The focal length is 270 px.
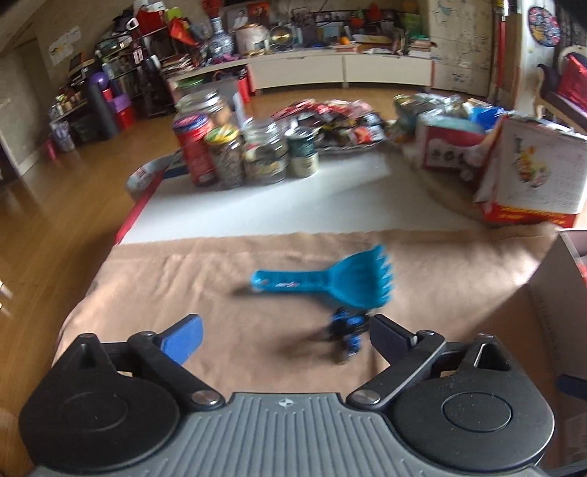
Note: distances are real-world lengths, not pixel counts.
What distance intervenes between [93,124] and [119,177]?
1.537m

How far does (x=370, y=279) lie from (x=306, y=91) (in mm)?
2074

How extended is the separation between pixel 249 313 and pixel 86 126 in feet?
10.460

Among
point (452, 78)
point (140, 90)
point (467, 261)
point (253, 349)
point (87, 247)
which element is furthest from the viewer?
point (140, 90)

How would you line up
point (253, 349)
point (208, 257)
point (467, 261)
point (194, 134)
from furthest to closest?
1. point (194, 134)
2. point (208, 257)
3. point (467, 261)
4. point (253, 349)

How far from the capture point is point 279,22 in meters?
1.778

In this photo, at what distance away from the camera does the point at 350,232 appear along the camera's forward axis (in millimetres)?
439

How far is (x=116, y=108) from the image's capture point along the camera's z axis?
206.1 centimetres

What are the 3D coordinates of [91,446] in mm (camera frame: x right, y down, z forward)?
(-41, 40, 35)

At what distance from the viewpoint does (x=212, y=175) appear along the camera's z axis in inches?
22.65

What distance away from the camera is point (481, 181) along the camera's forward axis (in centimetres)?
35.8

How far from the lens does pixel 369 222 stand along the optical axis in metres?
0.450

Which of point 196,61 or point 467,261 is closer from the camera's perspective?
point 467,261

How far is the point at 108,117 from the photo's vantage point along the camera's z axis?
6.640 ft

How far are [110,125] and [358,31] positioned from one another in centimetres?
249.0

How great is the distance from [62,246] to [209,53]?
72.88 inches

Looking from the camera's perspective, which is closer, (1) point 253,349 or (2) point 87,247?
(1) point 253,349

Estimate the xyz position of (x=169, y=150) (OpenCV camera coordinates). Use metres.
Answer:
(-0.748, -0.659, 1.539)

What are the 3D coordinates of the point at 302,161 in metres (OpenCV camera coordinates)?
(0.032, -0.186, 0.531)

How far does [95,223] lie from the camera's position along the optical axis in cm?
114.8

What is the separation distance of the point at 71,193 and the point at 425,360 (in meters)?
2.225

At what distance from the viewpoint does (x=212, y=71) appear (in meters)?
1.857

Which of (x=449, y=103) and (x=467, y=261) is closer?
(x=467, y=261)
